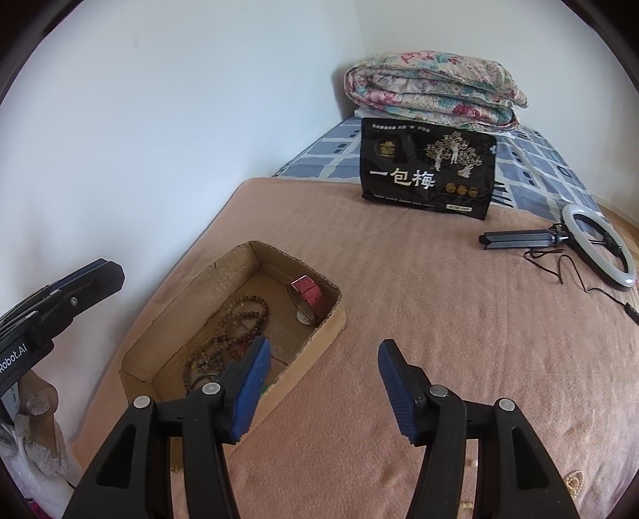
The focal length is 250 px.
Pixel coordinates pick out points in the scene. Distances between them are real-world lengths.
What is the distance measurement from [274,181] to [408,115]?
66.8 cm

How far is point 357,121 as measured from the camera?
0.870 meters

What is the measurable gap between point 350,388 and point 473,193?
0.350 m

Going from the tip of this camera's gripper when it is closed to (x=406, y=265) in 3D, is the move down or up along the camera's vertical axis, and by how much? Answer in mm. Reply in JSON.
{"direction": "up", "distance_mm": 53}

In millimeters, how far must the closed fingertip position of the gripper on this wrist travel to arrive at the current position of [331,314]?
98

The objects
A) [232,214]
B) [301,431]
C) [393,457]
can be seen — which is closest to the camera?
[393,457]

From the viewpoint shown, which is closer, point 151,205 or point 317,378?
point 317,378

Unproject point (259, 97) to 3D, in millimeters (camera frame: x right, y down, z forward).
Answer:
(-159, -465, 496)

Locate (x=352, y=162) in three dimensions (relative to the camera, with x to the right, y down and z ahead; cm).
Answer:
(8.2, -29.9, 58.8)

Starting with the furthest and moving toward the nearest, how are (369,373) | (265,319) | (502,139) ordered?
(502,139), (265,319), (369,373)

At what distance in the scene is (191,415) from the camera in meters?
0.060

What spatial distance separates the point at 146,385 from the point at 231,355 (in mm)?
140

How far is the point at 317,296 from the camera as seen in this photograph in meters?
0.253

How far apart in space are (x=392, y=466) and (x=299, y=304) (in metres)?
0.212

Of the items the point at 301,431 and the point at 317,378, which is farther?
the point at 317,378

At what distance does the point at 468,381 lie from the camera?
211mm

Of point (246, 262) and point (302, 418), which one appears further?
point (246, 262)

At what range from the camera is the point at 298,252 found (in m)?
0.380

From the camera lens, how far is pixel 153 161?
1.073 ft

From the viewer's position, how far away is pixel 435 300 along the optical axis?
0.284 m

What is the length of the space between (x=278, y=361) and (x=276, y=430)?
0.080m

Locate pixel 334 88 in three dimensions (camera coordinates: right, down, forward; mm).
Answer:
(53, -770, 785)

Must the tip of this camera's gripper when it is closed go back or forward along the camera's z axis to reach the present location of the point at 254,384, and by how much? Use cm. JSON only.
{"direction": "back", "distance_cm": 4.0}

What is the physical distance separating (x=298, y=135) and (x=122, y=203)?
1.886ft

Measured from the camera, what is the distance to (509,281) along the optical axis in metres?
0.276

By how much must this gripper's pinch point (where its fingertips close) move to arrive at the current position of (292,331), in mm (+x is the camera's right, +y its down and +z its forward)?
(-34, 28, 156)

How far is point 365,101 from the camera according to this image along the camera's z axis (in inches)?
31.04
